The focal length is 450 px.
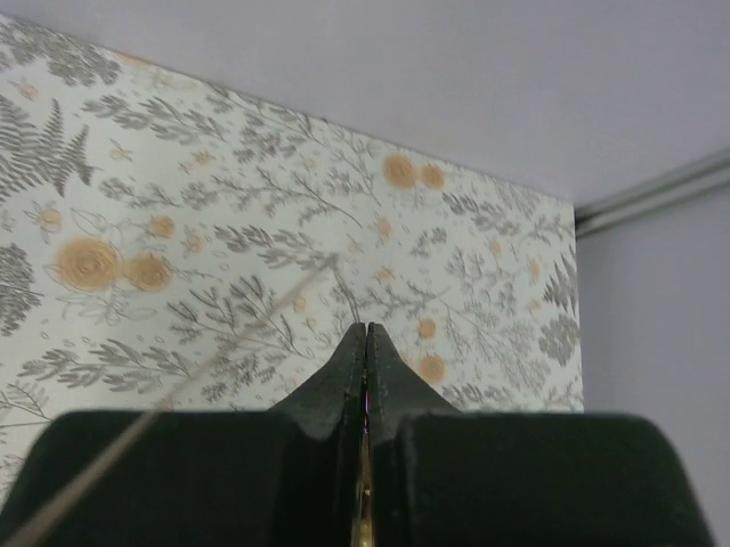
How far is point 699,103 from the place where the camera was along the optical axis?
37.2 centimetres

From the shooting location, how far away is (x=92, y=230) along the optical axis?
33.0 centimetres

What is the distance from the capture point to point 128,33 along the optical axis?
0.347 metres

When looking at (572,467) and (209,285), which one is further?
(209,285)

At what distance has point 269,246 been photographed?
1.267 feet

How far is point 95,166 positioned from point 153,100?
0.248 feet

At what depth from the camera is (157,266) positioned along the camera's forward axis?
344 mm

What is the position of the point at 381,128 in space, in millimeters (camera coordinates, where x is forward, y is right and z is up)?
(445, 12, 150)

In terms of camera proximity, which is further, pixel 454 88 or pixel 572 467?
pixel 454 88

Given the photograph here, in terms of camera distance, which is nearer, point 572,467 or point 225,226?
point 572,467

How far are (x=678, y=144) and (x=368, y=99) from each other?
305 mm

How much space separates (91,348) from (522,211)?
1.490ft

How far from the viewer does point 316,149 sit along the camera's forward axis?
1.400ft

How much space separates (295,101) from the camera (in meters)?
0.415

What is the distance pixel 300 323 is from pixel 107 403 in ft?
0.501

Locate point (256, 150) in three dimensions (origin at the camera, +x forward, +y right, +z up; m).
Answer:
(0.399, -0.102, 0.114)

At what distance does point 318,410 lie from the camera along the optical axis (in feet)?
0.254
